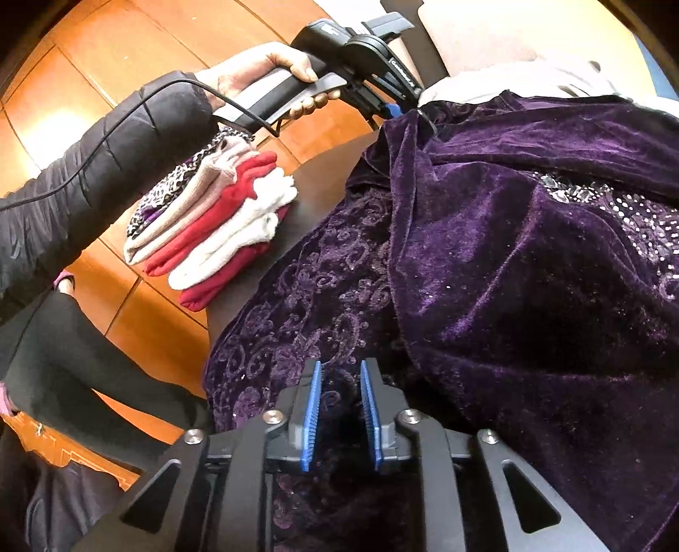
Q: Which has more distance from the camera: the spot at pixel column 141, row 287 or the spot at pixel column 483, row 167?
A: The spot at pixel column 141, row 287.
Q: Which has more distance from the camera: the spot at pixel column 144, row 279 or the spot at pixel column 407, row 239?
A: The spot at pixel column 144, row 279.
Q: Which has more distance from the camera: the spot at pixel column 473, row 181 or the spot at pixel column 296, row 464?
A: The spot at pixel column 473, row 181.
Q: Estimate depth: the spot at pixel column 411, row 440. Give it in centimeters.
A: 7.1 centimeters.
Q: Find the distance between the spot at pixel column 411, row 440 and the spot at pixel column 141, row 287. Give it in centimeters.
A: 107.3 centimeters.
